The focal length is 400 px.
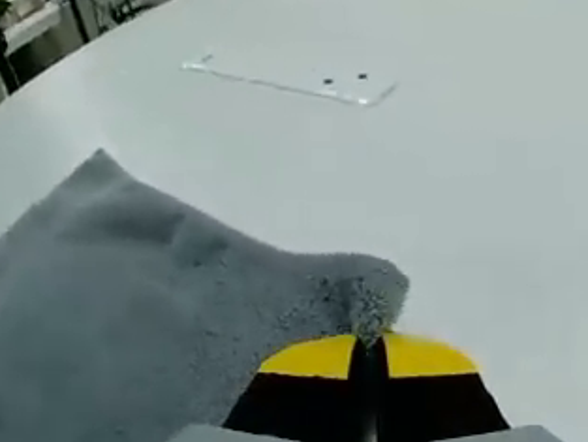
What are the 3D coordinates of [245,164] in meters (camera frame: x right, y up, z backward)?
(-0.038, 0.043, -0.305)

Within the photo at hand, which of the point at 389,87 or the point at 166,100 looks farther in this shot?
the point at 166,100

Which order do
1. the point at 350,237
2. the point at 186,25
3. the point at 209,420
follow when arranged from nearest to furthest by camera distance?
the point at 209,420, the point at 350,237, the point at 186,25

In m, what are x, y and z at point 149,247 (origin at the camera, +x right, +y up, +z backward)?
(-0.097, -0.020, -0.254)

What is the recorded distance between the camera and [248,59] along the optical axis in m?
0.45

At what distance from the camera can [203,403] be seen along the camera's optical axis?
6.34 inches

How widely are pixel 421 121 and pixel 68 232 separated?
29.8 cm

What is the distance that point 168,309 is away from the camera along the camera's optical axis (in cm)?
20.7

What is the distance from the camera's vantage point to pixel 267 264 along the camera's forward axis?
209 mm

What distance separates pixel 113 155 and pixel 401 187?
28.1 cm

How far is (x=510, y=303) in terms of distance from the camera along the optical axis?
0.18m

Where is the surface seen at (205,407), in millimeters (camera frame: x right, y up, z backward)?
(-41, -83, -159)

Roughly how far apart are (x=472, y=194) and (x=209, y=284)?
16.5 centimetres

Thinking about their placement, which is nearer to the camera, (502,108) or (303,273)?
(303,273)

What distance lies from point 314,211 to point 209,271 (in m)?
0.08

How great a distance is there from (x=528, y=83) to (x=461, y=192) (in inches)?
6.24

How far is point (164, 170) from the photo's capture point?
0.33 m

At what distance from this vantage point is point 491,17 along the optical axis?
0.40 meters

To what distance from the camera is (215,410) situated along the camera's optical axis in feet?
0.52

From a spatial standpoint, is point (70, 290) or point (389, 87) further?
point (389, 87)

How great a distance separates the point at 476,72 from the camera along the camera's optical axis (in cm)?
32.3

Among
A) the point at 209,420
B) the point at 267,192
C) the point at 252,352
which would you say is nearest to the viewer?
the point at 209,420

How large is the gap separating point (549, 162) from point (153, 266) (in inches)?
10.52
